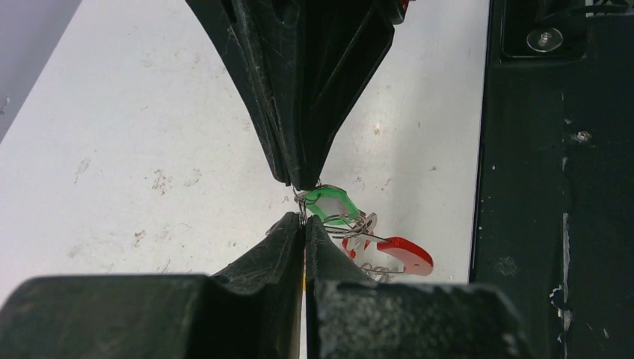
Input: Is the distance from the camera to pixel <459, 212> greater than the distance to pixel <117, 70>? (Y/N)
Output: N
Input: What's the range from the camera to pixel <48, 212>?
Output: 43.1 cm
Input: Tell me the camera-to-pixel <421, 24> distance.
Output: 36.7 cm
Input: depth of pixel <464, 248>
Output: 27.3 cm
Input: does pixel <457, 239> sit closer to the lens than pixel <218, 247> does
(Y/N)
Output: Y
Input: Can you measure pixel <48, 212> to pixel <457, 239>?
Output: 50.7 cm
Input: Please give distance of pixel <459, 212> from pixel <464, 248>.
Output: 3.2 cm
